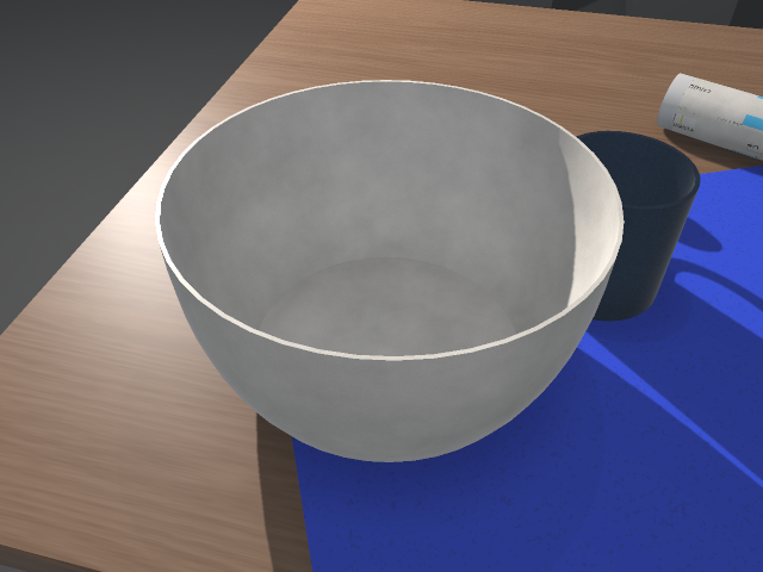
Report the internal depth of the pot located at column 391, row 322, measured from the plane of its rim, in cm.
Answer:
12.8
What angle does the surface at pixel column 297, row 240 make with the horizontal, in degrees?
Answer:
66
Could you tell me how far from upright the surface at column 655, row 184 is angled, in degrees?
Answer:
0
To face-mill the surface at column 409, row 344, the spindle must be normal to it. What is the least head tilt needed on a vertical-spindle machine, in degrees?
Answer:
0
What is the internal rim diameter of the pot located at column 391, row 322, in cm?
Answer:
24.2
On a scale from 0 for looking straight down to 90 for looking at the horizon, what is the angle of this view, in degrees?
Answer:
47
